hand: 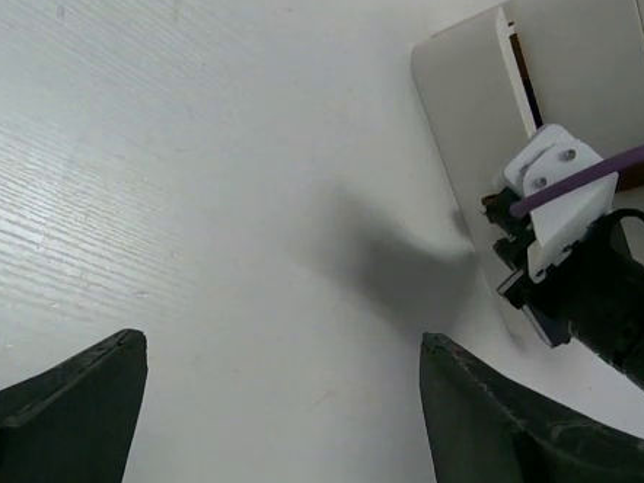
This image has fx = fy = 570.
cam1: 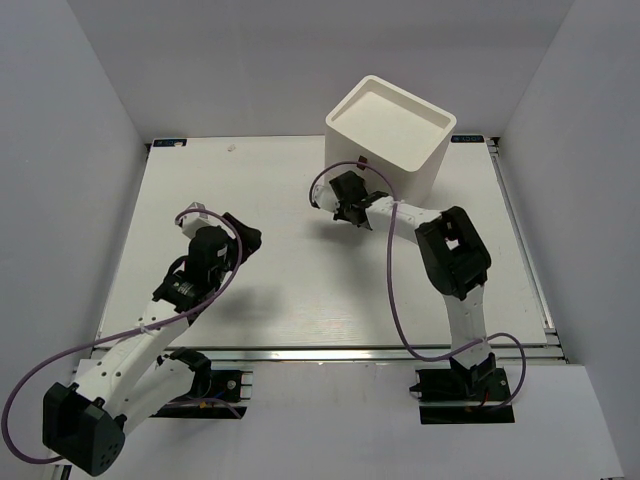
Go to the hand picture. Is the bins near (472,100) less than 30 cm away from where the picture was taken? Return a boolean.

False

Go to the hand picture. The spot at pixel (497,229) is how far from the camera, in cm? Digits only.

46.8

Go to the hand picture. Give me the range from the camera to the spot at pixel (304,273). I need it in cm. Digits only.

36.5

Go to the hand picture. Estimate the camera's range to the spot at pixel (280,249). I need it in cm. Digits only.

35.5

